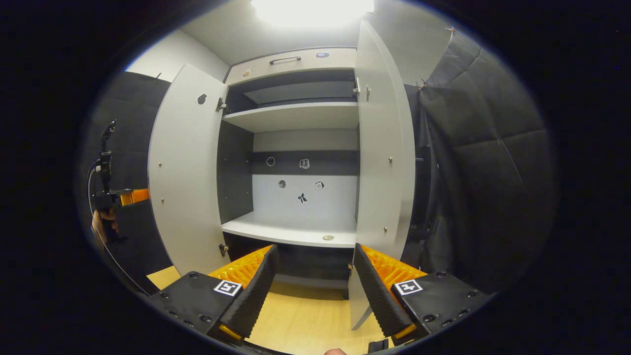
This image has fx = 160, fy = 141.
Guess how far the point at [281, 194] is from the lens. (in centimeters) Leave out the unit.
74.4
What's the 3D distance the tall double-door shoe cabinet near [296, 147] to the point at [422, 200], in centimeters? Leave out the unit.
82.8
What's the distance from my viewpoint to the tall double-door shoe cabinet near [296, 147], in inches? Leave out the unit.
28.1
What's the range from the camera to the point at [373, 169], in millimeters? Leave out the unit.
275
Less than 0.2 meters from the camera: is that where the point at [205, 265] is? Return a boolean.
false
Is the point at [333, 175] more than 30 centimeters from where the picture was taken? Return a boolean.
true
